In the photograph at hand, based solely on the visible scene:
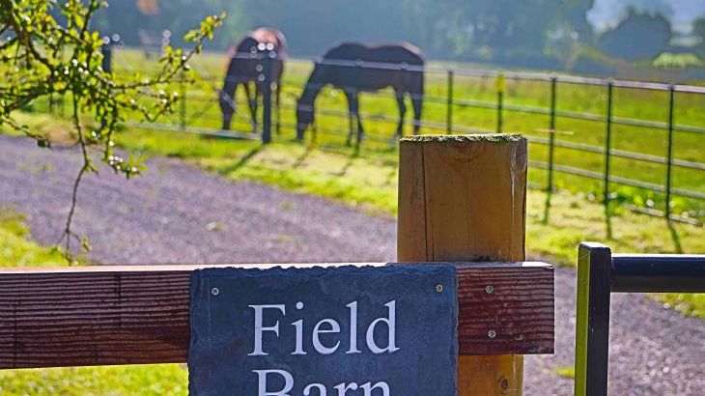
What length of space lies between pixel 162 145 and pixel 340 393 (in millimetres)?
14559

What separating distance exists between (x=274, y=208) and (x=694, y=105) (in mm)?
5956

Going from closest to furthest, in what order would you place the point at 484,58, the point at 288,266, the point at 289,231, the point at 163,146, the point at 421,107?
the point at 288,266 < the point at 289,231 < the point at 163,146 < the point at 421,107 < the point at 484,58

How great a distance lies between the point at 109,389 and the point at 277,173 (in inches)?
327

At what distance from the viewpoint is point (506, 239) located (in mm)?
2297

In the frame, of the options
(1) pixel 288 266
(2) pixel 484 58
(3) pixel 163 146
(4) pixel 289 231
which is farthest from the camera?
(2) pixel 484 58

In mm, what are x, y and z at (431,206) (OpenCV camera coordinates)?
(147, 15, 2299)

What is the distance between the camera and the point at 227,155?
50.6 feet

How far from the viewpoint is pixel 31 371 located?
235 inches

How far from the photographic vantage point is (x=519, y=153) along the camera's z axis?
90.3 inches

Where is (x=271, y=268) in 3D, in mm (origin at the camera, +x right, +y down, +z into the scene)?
(-139, 121, 2121)

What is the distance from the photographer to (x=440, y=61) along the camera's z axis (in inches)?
2405

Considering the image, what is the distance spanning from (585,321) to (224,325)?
67 centimetres

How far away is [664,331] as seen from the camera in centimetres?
704

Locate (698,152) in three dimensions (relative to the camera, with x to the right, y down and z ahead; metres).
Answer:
(5.15, -0.68, 18.31)

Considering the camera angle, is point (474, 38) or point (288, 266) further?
point (474, 38)

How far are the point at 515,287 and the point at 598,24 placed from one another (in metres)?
21.9

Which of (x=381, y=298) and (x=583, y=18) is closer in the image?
(x=381, y=298)

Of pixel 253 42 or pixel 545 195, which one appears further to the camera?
pixel 253 42

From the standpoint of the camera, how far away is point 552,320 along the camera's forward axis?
2.22m

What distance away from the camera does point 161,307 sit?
2.12 metres

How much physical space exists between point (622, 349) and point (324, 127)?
42.6 feet

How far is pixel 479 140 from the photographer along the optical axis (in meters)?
2.27
